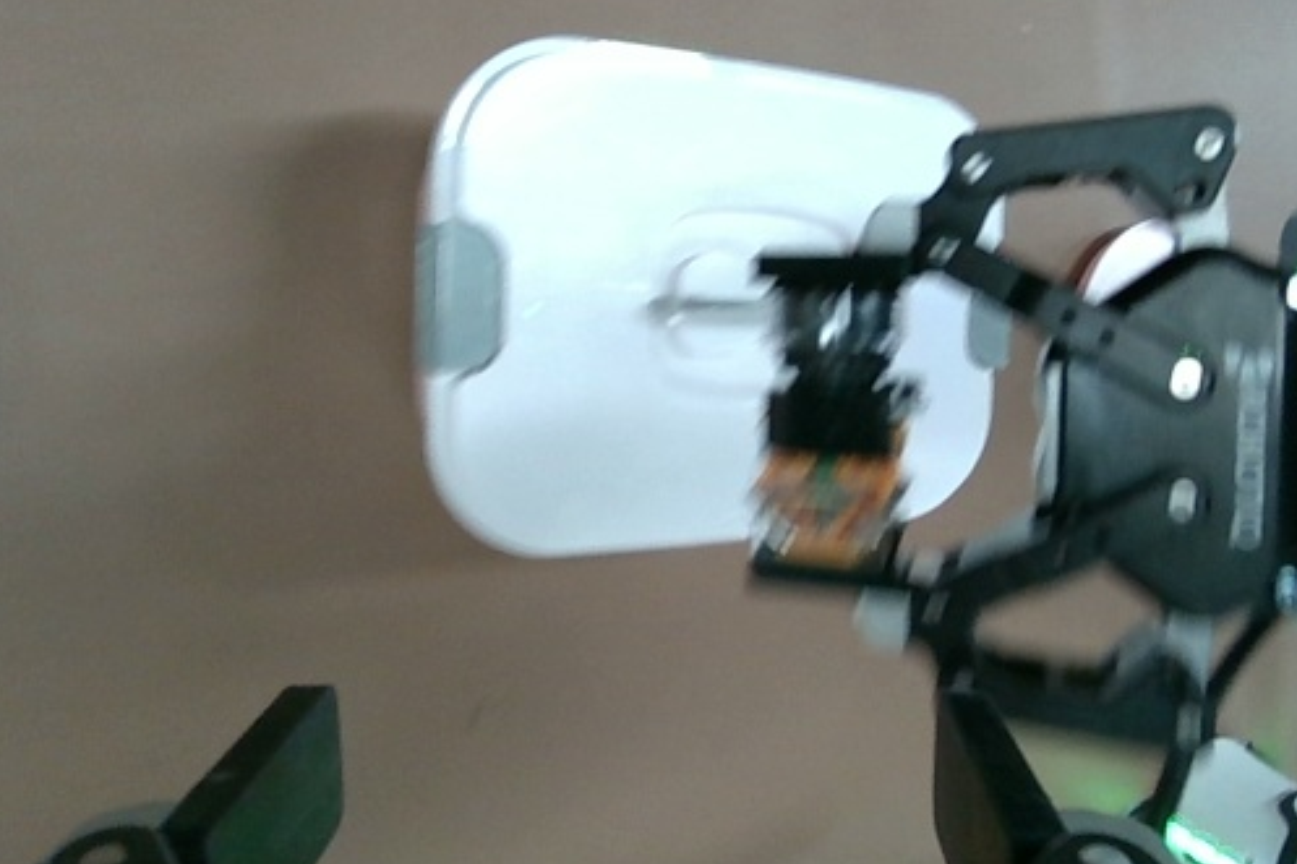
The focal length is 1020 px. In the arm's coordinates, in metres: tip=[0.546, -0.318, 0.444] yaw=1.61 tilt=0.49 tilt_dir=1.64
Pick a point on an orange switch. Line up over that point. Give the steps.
Orange switch: pixel (831, 492)
Where the gripper would land: (302, 430)
Error right in the image ≈ 0.076 m
Error up in the image ≈ 0.025 m (measured in the arm's xy plane; from this camera angle, the point appears below the landing spot)
Image right, in the arm's axes = (cos(yaw), sin(yaw)) = (cos(1.61), sin(1.61)) = (-0.039, 0.999)
Image up, in the arm's axes = (-sin(yaw), cos(yaw)) = (-0.999, -0.039)
Move = error right × image right + error up × image up = 0.076 × (-0.039, 0.999) + 0.025 × (-0.999, -0.039) = (-0.028, 0.075) m
New position = tip + move = (0.546, -0.318) + (-0.028, 0.075) = (0.518, -0.243) m
Length of the move = √((-0.028)² + 0.075²) = 0.080 m
Already lined up (within 0.02 m)? 0.080 ≥ 0.02, so no
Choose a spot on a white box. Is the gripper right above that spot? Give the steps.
White box: pixel (614, 327)
Where the gripper would land: (302, 430)
Error right in the image ≈ 0.122 m
Error up in the image ≈ 0.057 m
Image right, in the arm's axes = (cos(yaw), sin(yaw)) = (cos(1.61), sin(1.61)) = (-0.039, 0.999)
Image up, in the arm's axes = (-sin(yaw), cos(yaw)) = (-0.999, -0.039)
Move = error right × image right + error up × image up = 0.122 × (-0.039, 0.999) + 0.057 × (-0.999, -0.039) = (-0.062, 0.120) m
New position = tip + move = (0.546, -0.318) + (-0.062, 0.120) = (0.484, -0.198) m
Length of the move = √((-0.062)² + 0.120²) = 0.135 m
Lined up (within 0.02 m)? 0.135 ≥ 0.02, so no
